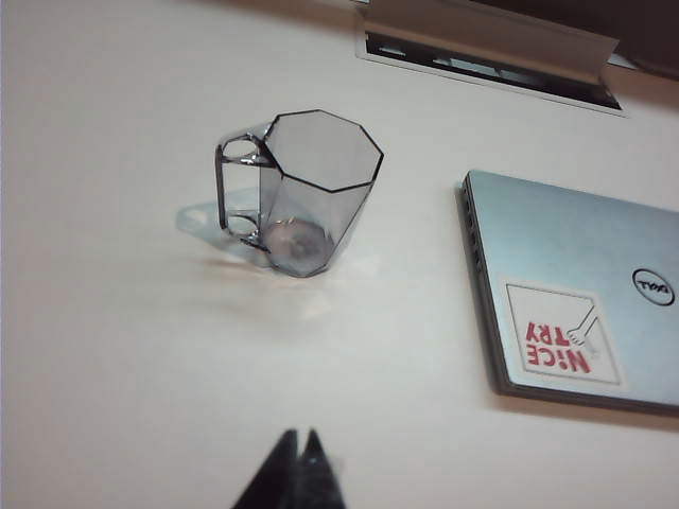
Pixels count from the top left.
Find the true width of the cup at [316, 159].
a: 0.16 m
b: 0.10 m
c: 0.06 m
b
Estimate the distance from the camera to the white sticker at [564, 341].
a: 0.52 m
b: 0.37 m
b
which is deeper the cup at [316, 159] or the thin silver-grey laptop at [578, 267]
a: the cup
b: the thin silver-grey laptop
b
